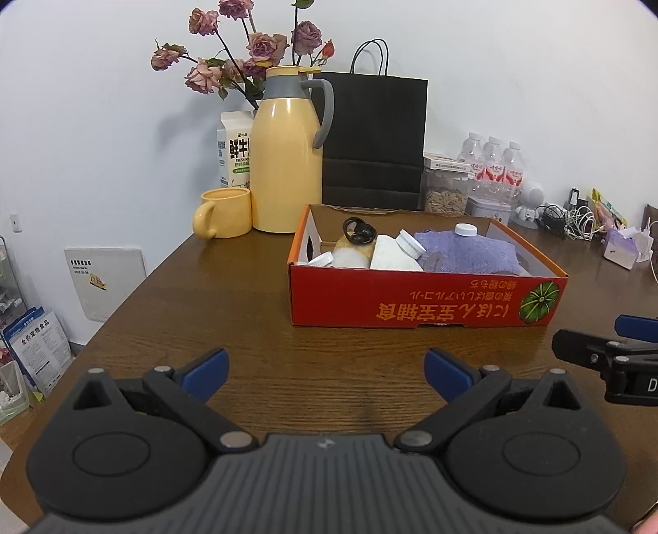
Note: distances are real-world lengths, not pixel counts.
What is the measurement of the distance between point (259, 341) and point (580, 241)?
2.915ft

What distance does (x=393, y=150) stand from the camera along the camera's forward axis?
620 millimetres

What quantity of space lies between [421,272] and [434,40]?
26.94 inches

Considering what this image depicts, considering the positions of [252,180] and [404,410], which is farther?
[252,180]

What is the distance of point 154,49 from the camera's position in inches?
23.19

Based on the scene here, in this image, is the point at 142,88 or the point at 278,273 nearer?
the point at 278,273

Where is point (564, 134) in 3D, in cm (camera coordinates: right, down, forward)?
(70.9, -42.0, 64.1)

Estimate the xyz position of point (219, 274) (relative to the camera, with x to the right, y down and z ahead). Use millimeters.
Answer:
(-152, 0, 418)

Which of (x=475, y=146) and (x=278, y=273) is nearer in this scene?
(x=278, y=273)

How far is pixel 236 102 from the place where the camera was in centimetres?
67.6

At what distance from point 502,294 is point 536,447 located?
0.284 meters

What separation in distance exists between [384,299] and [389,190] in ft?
1.405

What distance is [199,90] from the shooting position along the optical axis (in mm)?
472

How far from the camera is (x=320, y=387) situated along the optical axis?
0.801 feet

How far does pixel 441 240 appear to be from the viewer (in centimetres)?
38.3

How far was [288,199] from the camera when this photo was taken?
1.744 feet

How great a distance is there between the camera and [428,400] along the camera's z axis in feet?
0.754
